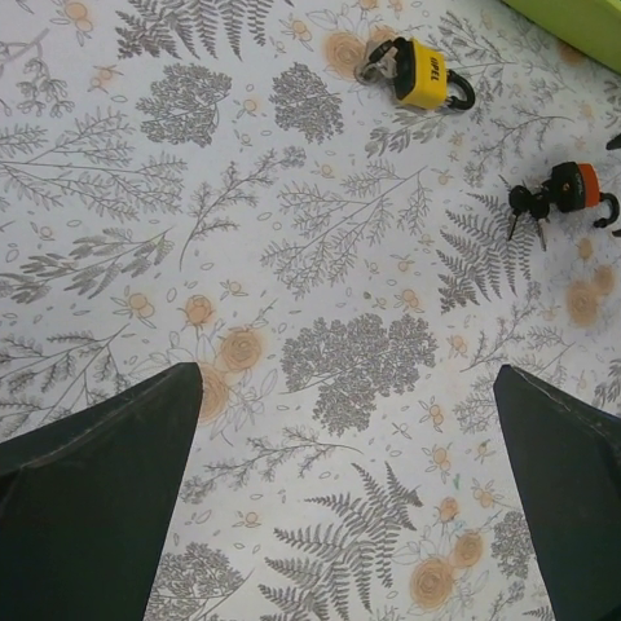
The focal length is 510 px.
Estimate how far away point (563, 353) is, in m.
0.476
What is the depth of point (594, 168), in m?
0.516
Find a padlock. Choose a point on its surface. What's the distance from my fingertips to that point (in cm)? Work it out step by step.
Where the fingertips would meet: at (348, 376), depth ≈ 14.9 cm
Padlock: at (419, 74), depth ≈ 39.7 cm
Forward = object depth - fingertip depth = 39.7 - 14.9 = 24.8 cm
Right of the fingertips ≈ 5.4 cm
Down from the fingertips ≈ -20.7 cm
Total distance = sqrt(forward^2 + right^2 + down^2) = sqrt(24.8^2 + 5.4^2 + (-20.7)^2) = 32.8 cm
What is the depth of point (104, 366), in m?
0.315
